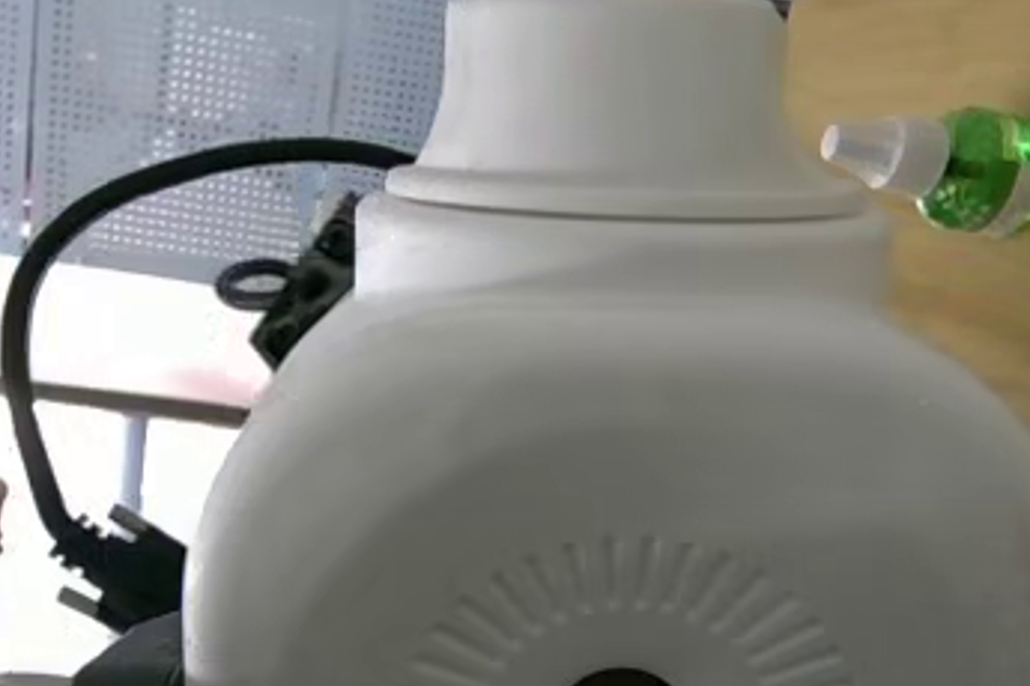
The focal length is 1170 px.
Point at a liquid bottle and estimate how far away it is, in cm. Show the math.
Location: (977, 165)
Edge pixels: (926, 215), (945, 118)
Apparent size = sqrt((945 - 926)^2 + (215 - 118)^2) = 99 px
Actual size: about 3.5 cm
Distance = focal length * actual size / apparent size = 1170 * 3.5 / 99 = 41.4 cm
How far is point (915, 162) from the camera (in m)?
0.412
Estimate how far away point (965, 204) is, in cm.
41.9
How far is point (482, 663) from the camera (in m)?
0.071
